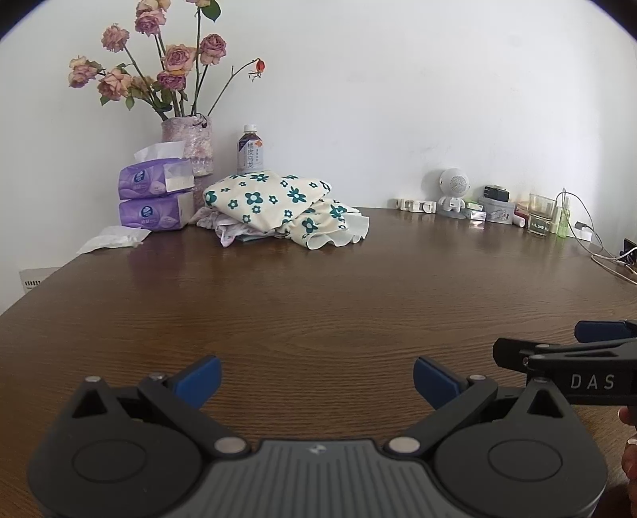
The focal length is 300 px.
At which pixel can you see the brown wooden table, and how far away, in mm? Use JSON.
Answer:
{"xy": [319, 295], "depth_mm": 295}

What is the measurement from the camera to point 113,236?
465mm

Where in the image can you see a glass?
(542,215)

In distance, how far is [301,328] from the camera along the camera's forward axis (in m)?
0.242

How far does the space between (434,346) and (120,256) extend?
1.519 ft

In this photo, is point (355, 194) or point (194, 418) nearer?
point (194, 418)

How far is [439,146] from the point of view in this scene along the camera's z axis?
69.9 cm

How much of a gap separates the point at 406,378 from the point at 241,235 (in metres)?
0.350

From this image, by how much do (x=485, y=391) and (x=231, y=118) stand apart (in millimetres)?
786

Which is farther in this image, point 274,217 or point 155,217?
point 155,217

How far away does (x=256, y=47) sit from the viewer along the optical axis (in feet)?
1.846

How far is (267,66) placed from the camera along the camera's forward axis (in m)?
0.591

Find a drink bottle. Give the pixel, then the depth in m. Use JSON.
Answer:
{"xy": [251, 150], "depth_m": 0.627}

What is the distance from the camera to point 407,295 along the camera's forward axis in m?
0.302

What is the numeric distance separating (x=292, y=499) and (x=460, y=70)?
951mm

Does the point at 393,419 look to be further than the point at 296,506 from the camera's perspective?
Yes

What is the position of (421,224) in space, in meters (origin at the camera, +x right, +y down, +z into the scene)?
(0.225, -0.138, 0.607)

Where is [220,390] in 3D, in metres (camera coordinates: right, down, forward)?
(-0.062, 0.066, 0.174)

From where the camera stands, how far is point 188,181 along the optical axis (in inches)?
20.93

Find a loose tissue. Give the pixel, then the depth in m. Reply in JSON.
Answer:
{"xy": [112, 237], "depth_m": 0.465}

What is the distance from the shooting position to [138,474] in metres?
0.043
